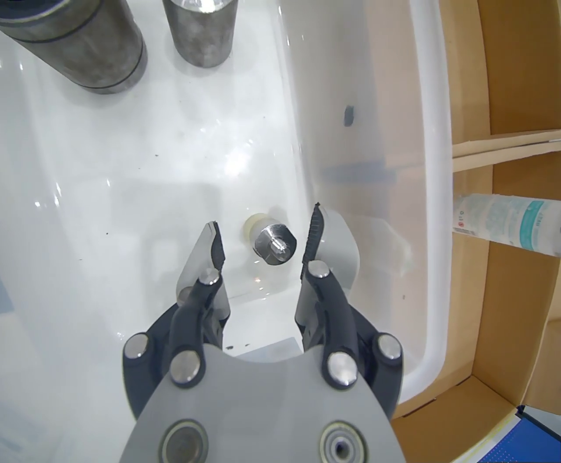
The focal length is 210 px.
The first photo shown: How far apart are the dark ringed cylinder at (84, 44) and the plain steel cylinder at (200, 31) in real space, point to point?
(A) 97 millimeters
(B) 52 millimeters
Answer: B
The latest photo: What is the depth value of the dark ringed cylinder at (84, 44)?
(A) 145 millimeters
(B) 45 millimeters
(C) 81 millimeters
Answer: C
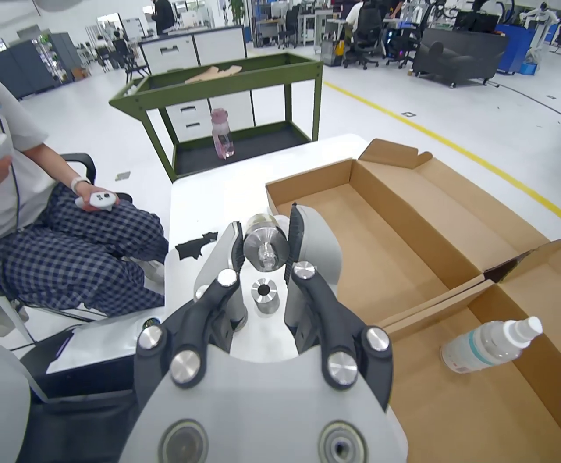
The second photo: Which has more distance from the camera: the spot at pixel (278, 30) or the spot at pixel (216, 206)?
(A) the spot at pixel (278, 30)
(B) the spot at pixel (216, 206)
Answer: A
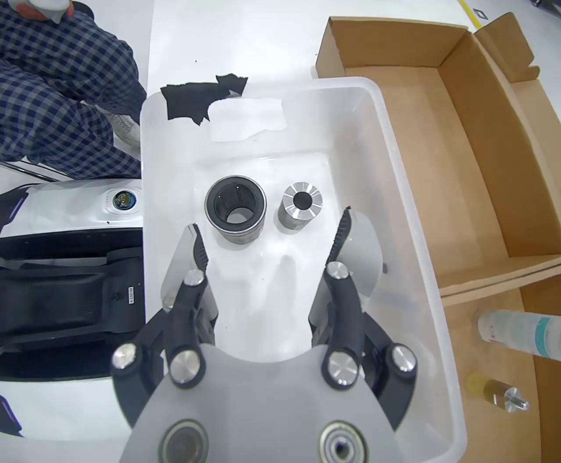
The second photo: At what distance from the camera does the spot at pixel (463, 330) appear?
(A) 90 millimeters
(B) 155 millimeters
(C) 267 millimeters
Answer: C
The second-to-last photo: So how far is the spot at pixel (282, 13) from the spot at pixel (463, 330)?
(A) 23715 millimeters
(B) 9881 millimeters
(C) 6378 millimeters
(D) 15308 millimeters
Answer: C
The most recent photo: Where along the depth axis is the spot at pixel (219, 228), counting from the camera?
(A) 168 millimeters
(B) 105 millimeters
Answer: A
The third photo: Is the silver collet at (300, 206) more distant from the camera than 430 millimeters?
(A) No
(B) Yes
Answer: A
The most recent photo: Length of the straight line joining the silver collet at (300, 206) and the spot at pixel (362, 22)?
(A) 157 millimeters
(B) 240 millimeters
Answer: B
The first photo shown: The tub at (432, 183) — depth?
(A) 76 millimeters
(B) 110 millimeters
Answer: A
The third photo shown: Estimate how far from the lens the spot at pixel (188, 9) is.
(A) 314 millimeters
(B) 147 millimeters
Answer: A
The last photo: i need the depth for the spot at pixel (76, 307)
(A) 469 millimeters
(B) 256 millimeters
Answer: A
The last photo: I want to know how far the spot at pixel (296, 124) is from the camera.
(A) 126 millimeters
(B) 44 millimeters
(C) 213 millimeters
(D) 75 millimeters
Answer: C
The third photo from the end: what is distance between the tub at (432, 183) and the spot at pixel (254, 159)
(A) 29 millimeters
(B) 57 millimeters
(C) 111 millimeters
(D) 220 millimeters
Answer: C
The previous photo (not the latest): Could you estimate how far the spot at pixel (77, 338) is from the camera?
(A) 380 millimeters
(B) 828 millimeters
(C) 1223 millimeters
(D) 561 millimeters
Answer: D
